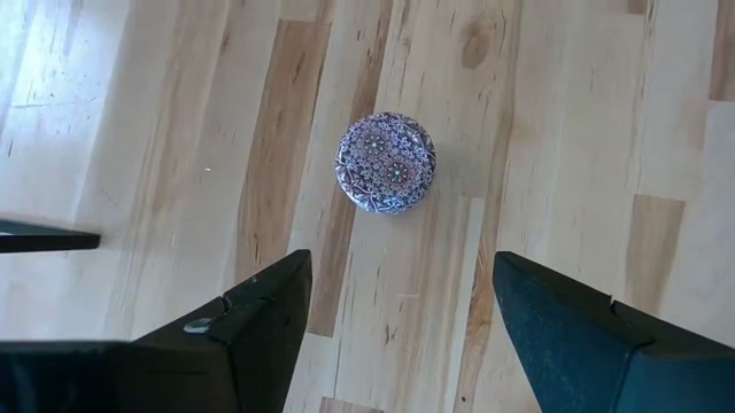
### To pick up the squat pink patterned holder seen at (385, 163), how wide is it across, in cm?
about 6.1 cm

### how far away is the squat pink patterned holder seen at (385, 163) from the camera in this shot
(Unit: cm)
about 22.7 cm

